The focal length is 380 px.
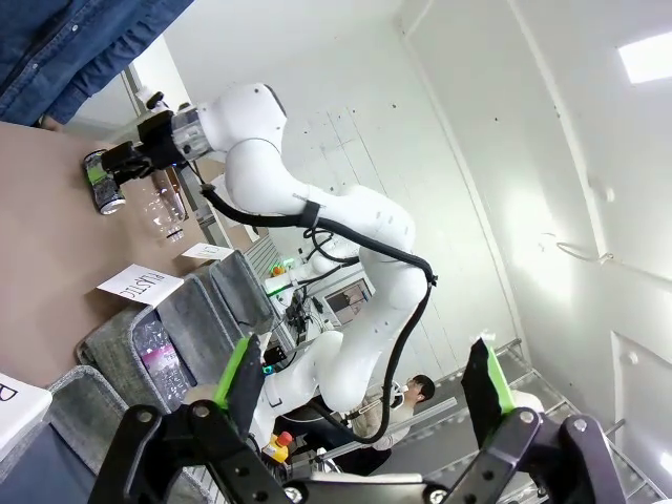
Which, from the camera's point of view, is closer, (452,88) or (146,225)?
(146,225)

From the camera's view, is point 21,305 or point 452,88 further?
point 452,88

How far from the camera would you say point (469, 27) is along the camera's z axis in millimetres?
2644

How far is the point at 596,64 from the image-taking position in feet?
5.232

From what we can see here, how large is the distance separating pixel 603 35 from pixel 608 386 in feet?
8.516

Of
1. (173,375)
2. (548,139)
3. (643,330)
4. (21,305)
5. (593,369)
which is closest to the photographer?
(21,305)

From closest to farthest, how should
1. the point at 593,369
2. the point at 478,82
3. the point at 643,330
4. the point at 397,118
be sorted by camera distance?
the point at 643,330
the point at 593,369
the point at 478,82
the point at 397,118

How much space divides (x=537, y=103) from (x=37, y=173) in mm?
2843

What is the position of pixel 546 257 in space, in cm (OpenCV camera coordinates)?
(183.8, 0.1, 297.8)

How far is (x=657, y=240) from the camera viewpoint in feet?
5.329

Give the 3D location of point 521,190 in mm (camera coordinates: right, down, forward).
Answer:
(1614, -584, 3015)

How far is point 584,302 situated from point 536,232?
0.758 metres

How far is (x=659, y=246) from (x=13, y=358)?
2.579 metres

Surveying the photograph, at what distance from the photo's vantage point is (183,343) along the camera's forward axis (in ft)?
2.167

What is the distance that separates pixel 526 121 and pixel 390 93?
1668 mm

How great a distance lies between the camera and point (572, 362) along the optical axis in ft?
9.675

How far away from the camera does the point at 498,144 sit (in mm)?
3078

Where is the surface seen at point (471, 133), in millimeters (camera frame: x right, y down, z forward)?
(1339, -1218, 3454)

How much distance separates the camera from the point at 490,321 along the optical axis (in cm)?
410.0

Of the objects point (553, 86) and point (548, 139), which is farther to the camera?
point (548, 139)

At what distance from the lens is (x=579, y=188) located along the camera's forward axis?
2243 mm

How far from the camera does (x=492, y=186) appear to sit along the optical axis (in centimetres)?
346.9

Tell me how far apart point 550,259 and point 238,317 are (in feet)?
9.310
